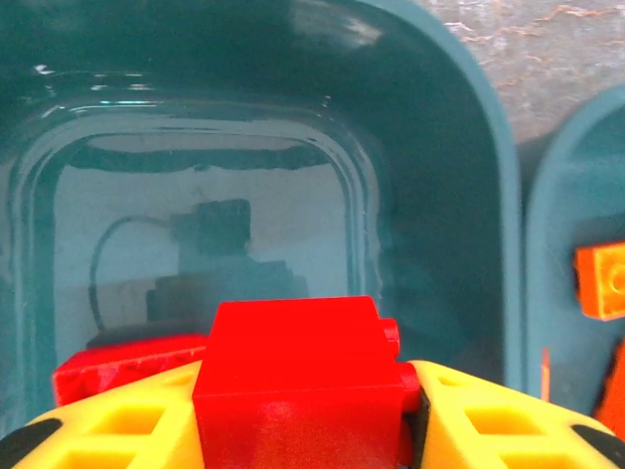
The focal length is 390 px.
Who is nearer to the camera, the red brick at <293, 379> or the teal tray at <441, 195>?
The red brick
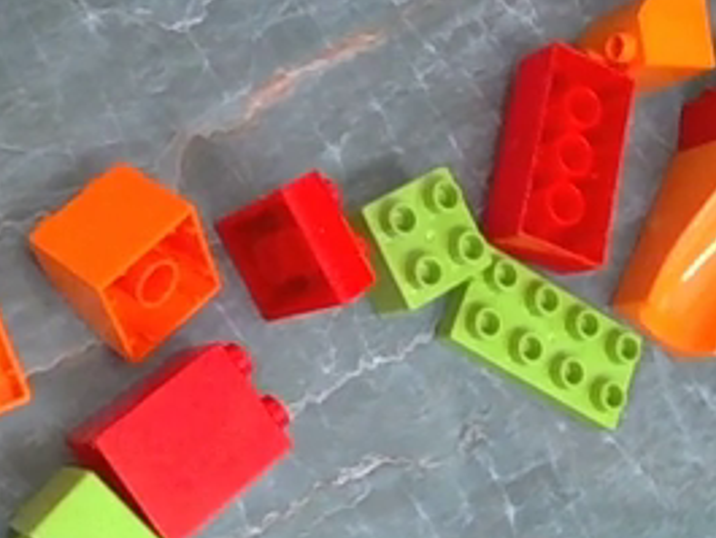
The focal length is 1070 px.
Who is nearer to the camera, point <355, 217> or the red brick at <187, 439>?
The red brick at <187, 439>
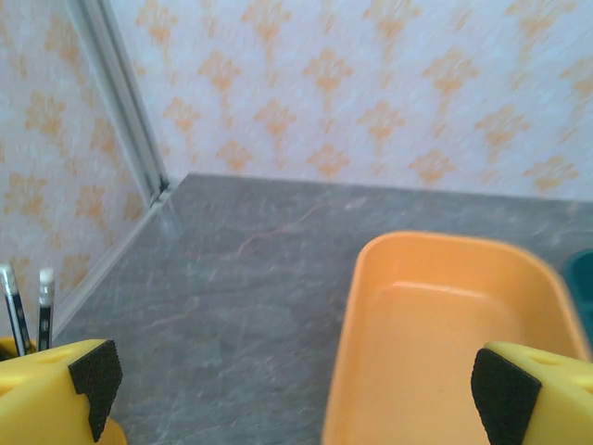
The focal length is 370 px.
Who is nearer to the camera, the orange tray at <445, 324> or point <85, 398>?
Point <85, 398>
